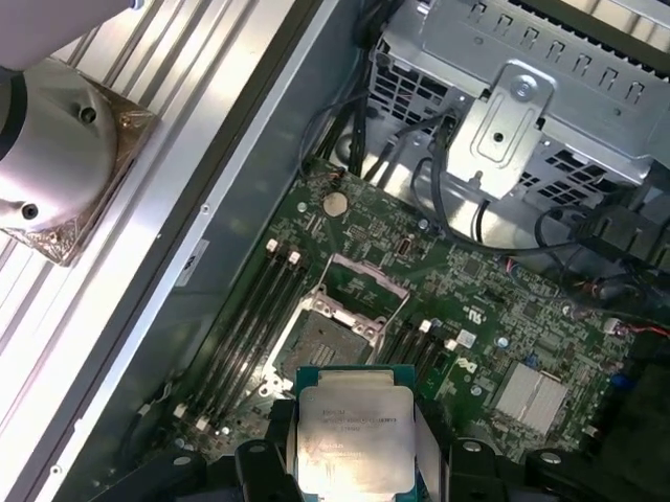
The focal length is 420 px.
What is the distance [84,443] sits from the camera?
0.190 meters

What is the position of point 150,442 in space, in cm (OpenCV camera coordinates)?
(-14.6, 15.0, 33.0)

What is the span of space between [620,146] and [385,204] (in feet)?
0.538

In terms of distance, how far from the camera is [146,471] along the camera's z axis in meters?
0.099

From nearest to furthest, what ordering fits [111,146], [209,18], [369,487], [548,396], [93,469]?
[369,487], [93,469], [548,396], [111,146], [209,18]

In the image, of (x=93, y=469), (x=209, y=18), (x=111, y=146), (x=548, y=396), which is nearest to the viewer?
(x=93, y=469)

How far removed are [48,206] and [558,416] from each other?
447 millimetres

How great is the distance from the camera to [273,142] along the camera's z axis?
24.6cm

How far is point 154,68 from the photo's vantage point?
382mm

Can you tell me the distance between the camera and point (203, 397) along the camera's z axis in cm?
33.2

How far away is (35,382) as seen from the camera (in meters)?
0.362

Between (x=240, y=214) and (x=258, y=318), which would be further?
(x=258, y=318)

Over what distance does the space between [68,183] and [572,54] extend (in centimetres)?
38.1

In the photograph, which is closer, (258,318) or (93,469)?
(93,469)

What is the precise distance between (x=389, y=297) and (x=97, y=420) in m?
0.218

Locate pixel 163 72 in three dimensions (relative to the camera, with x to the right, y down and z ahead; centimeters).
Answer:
(-15.6, -17.0, 38.2)

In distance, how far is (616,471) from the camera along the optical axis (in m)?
0.284

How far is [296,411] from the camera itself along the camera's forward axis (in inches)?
5.90

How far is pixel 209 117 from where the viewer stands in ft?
1.235

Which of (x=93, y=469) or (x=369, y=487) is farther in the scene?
(x=93, y=469)

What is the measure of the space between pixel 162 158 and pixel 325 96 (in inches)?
6.51

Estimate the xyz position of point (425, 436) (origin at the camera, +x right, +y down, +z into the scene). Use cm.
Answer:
(3.0, 5.9, 13.4)

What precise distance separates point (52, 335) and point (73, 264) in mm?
65
